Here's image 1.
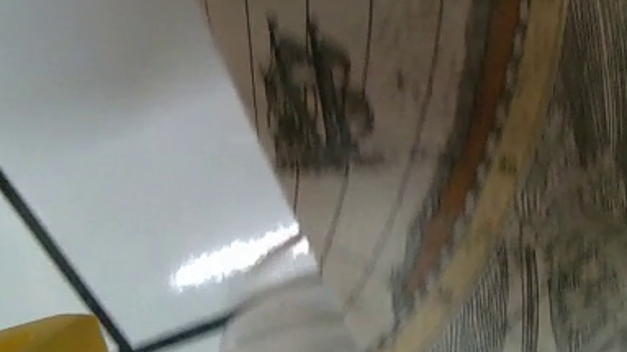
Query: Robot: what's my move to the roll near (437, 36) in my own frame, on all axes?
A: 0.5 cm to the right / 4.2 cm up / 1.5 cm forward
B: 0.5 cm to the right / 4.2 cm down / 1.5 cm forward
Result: A
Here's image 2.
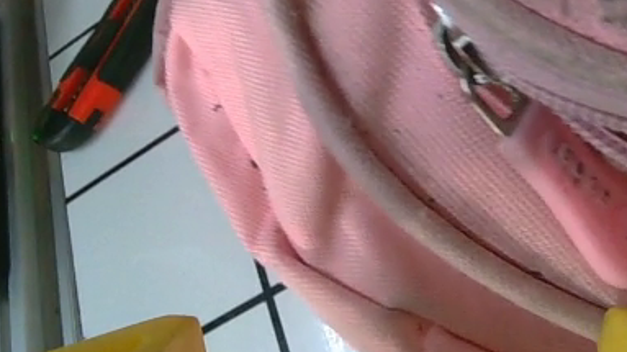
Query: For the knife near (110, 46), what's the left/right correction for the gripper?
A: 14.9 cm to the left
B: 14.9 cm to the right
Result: A
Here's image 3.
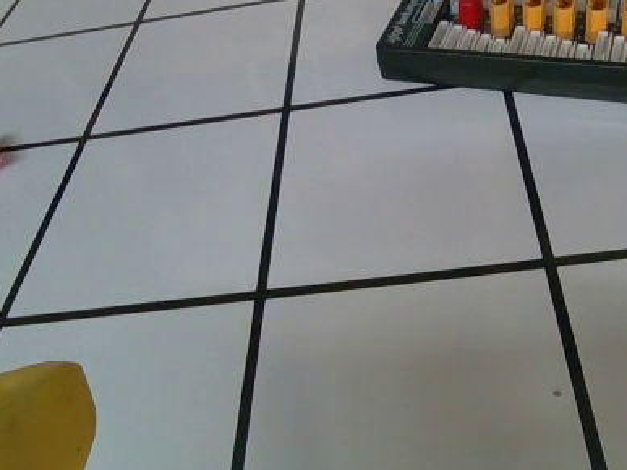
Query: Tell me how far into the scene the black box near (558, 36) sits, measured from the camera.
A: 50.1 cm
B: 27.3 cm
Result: B
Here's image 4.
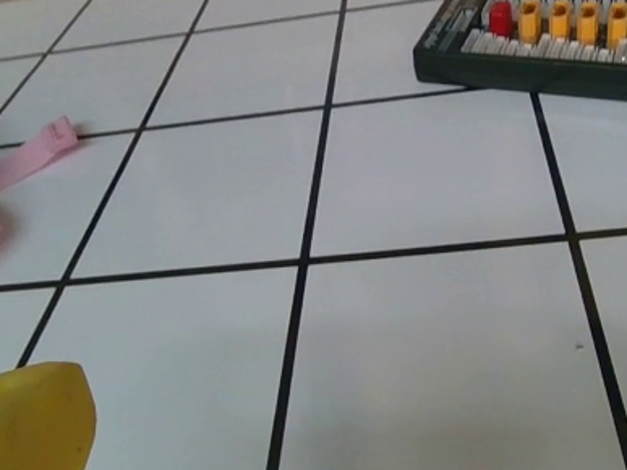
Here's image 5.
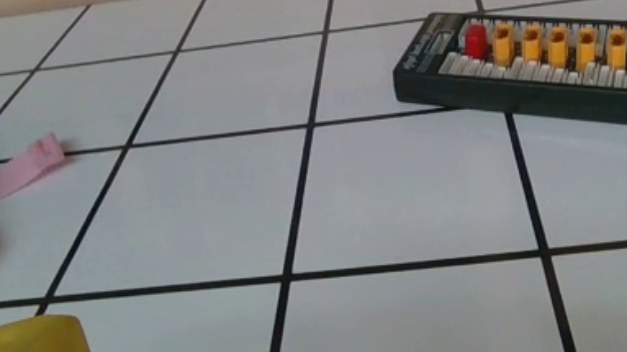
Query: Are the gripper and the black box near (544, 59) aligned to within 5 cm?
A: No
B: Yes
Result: A
